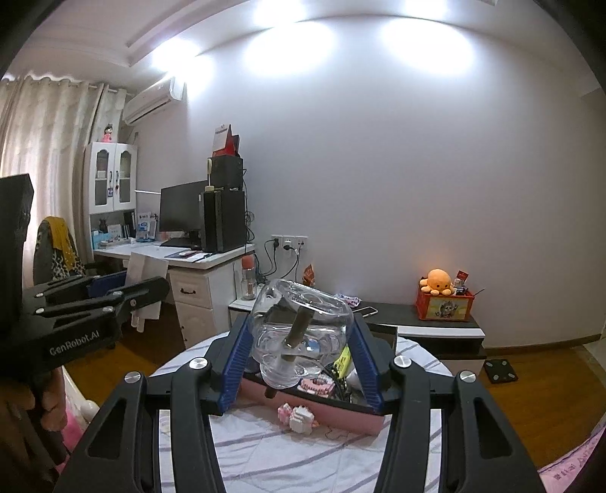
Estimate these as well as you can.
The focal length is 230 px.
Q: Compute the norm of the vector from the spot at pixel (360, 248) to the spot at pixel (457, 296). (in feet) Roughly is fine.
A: Approx. 2 feet
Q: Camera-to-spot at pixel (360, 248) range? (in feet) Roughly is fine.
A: Approx. 5 feet
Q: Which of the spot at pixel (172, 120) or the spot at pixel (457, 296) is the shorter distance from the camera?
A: The spot at pixel (457, 296)
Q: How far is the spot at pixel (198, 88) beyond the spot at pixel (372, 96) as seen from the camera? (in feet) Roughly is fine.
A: Approx. 1 foot
